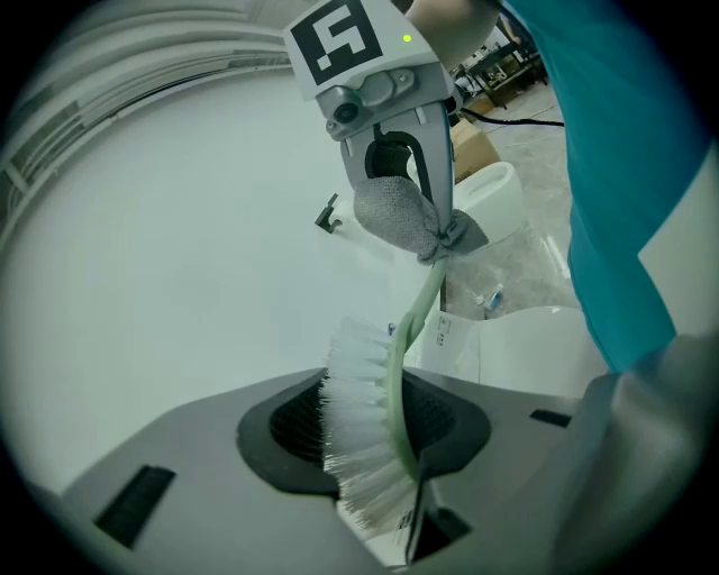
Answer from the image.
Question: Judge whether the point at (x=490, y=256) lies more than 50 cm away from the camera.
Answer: yep

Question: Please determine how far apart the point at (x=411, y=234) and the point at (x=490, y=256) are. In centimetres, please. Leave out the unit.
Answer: 140

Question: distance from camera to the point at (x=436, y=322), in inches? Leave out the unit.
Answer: 23

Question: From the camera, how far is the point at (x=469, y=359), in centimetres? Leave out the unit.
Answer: 57

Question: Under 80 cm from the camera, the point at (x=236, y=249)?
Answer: yep

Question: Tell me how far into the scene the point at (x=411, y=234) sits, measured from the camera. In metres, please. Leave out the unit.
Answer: 0.12

